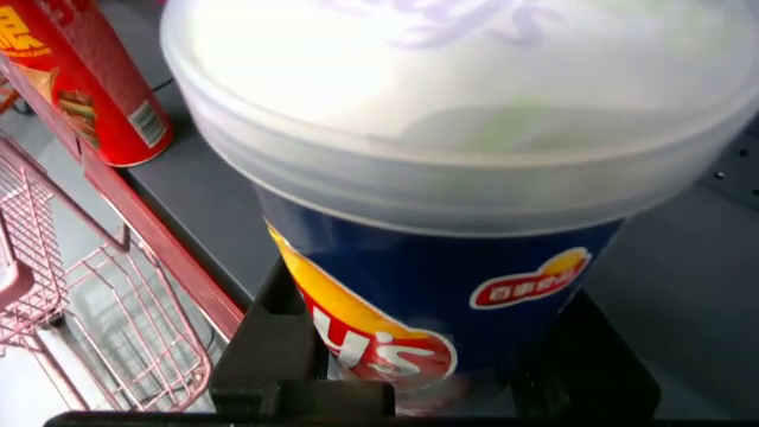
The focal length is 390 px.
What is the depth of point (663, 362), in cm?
23.3
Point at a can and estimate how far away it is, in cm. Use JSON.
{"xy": [62, 46], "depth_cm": 24.1}
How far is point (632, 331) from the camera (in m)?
0.243
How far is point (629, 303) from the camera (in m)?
0.254
